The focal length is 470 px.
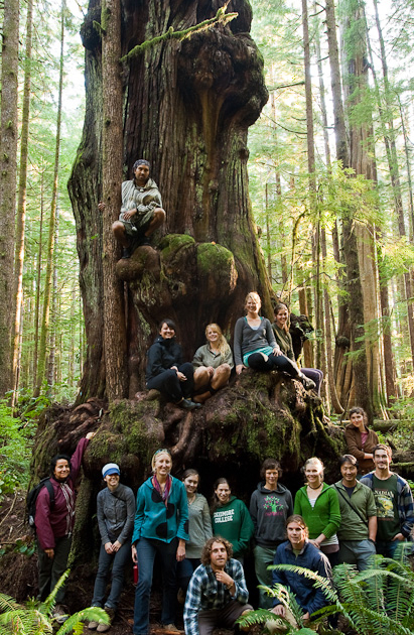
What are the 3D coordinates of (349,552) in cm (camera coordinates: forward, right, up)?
(501, 153, -253)

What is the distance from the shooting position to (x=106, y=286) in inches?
271

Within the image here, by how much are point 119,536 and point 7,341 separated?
18.5 ft

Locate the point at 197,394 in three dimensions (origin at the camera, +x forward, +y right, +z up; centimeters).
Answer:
(641, -12, -106)

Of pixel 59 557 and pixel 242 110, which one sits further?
pixel 242 110

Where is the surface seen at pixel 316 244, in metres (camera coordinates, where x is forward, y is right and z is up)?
(10.55, 2.49, 1.65)

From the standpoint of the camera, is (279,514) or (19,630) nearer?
(19,630)

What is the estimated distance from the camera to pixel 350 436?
6.02 metres

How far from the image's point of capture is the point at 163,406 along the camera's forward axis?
20.4 ft

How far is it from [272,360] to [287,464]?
136 cm

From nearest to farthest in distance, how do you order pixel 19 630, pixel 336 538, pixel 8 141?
1. pixel 19 630
2. pixel 336 538
3. pixel 8 141

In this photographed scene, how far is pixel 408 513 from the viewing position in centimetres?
500

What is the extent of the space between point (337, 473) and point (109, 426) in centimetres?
329

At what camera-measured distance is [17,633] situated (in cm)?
320

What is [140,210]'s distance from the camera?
672 centimetres

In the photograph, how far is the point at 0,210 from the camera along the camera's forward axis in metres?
9.70

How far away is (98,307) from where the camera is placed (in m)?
7.77

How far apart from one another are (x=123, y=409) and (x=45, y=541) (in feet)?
5.78

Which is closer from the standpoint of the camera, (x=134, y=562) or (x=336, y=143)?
(x=134, y=562)

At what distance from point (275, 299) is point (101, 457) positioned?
4026mm

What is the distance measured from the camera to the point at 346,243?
12.6 meters

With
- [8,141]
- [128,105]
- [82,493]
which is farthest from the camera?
[8,141]

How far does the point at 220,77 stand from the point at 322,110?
52.7 ft
